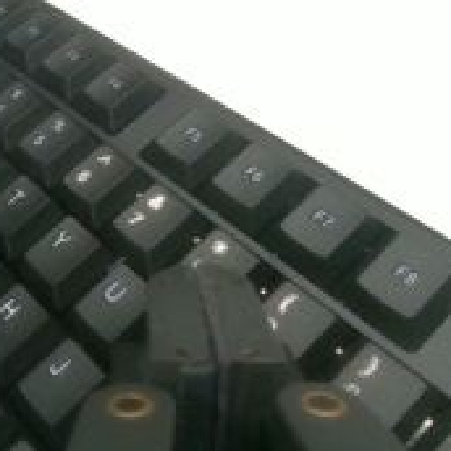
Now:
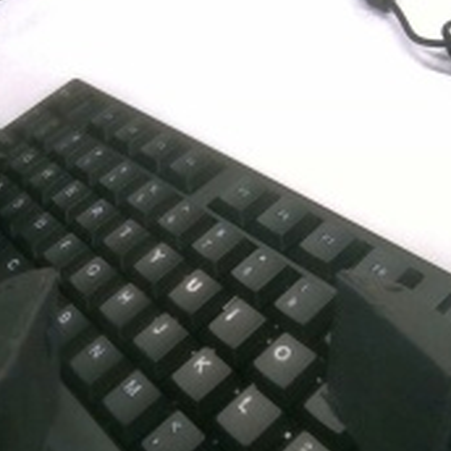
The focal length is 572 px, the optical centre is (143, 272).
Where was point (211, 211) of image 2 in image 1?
[144, 163]
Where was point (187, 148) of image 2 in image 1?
[111, 60]
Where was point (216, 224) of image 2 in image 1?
[150, 187]
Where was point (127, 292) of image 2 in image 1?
[13, 300]
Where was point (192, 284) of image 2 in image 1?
[113, 290]
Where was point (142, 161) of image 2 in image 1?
[46, 80]
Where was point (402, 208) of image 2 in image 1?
[421, 155]
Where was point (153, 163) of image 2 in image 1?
[60, 85]
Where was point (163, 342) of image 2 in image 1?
[66, 390]
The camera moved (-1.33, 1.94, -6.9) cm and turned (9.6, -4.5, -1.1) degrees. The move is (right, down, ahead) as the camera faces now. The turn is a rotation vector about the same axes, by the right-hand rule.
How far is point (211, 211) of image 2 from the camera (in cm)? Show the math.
In image 1: (144, 163)
Lens distortion: small
Without the rotation = (144, 163) rotated by (-9.6, 4.5, 1.1) degrees = (190, 260)
Shift in y = 260 - 211 = 49 px
Pixels from centre = 260 - 272 = -12 px
Depth = (focal length × move down - pixels from centre × move ahead) / shift = (572 × 1.94 - (-12) × (-6.9)) / 49 = (1109.68 - 82.8) / 49 = 1026.88 / 49 = 21.0 cm
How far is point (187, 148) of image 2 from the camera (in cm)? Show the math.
In image 1: (111, 60)
Lens distortion: small
Without the rotation = (111, 60) rotated by (-9.6, 4.5, 1.1) degrees = (159, 164)
Shift in x = 159 - 187 = -28 px
Pixels from centre = 159 - 143 = 16 px
Depth = (focal length × move right - pixels from centre × move ahead) / shift = (572 × (-1.33) - 16 × (-6.9)) / (-28) = (-760.76 - (-110.4)) / (-28) = -650.36 / (-28) = 23.2 cm
